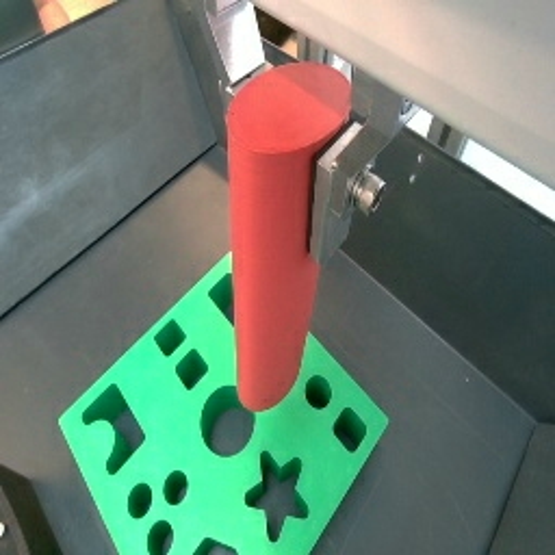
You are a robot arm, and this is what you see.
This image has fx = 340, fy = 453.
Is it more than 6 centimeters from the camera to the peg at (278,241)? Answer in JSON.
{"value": true}
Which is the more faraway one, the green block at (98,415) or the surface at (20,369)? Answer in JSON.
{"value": "surface at (20,369)"}
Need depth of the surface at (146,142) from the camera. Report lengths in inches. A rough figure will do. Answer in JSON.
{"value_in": 20}
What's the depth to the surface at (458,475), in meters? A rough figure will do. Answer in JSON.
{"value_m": 0.35}
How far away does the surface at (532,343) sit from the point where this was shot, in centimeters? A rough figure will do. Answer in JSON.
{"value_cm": 34}
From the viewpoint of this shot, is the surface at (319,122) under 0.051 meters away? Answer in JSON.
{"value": false}
